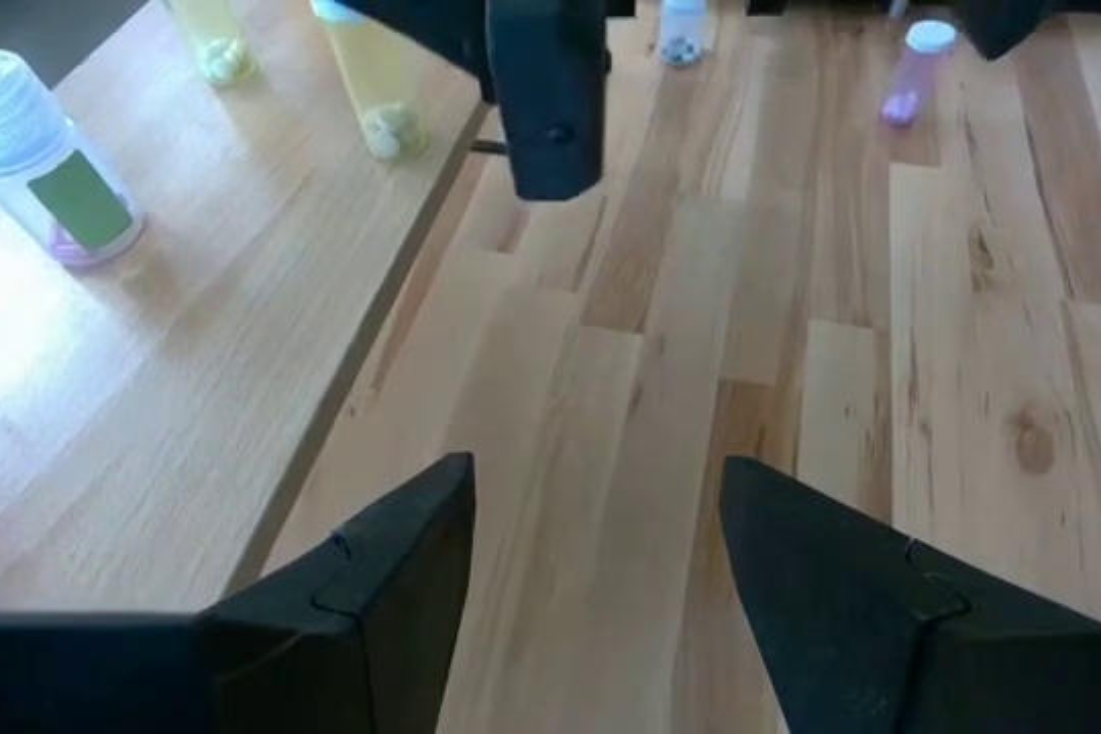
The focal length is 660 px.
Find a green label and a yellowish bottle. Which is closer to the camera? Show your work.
Green label: at (72, 192), depth ≈ 20.5 cm
Yellowish bottle: at (394, 72), depth ≈ 24.5 cm
Depths: 20.5 < 24.5
Answer: green label
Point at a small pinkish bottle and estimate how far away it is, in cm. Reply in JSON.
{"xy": [928, 39], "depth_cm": 40.8}
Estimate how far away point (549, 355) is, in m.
0.371
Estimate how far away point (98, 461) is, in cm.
18.5
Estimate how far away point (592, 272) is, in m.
0.401
